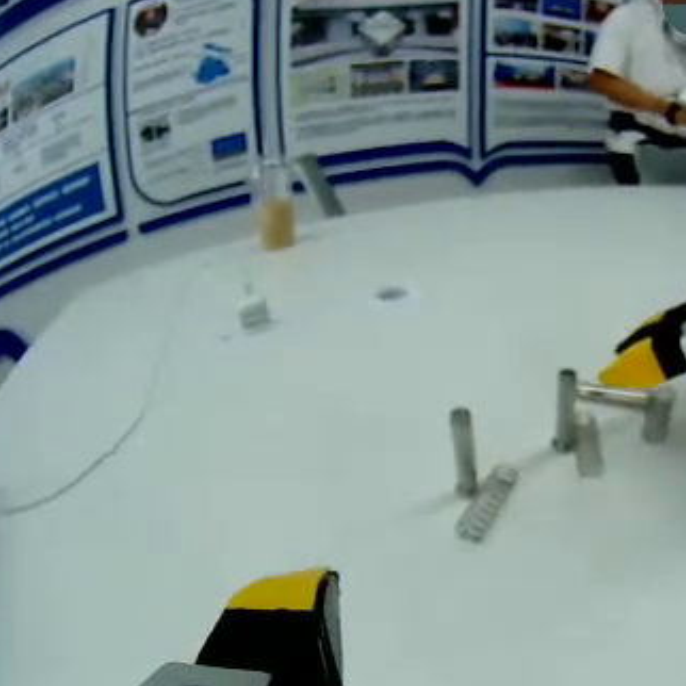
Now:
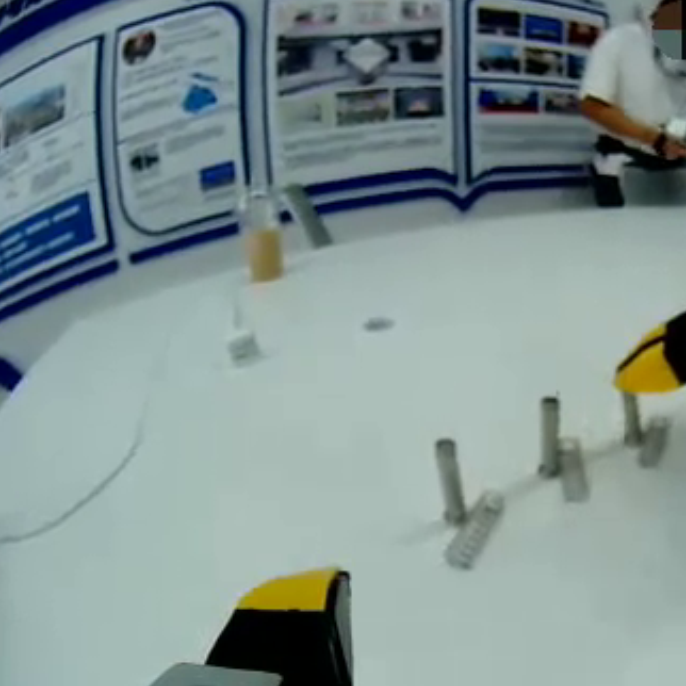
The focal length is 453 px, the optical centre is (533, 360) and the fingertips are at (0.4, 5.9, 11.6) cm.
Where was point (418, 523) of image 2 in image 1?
[429, 494]
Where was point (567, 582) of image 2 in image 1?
[579, 559]
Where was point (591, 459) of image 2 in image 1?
[605, 433]
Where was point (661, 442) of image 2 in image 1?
[666, 418]
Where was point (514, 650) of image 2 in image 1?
[524, 628]
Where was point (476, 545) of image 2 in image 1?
[488, 518]
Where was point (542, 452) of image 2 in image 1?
[557, 425]
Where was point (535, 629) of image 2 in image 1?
[546, 606]
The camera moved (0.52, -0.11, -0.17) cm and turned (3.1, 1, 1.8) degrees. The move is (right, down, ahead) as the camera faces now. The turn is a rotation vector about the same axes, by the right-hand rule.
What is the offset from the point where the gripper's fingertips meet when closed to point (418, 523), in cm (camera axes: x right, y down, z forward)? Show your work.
In image 1: (429, 494)
Lens distortion: too large to triangulate
Estimated depth ≈ 26.0 cm
Right of the camera ≈ -7.1 cm
Down from the camera ≈ 10.0 cm
Offset = (right, down, depth) − fingertips = (-7.1, 10.0, 26.0) − (0.4, 5.9, 11.6) = (-7.5, 4.1, 14.4) cm
Between the fingers? no
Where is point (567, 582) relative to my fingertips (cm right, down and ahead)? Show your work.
In image 1: (579, 559)
Lens distortion: too large to triangulate
Estimated depth ≈ 22.1 cm
Right of the camera ≈ 1.9 cm
Down from the camera ≈ 11.9 cm
Offset = (right, down, depth) − fingertips = (1.9, 11.9, 22.1) − (0.4, 5.9, 11.6) = (1.5, 6.0, 10.5) cm
Between the fingers? no
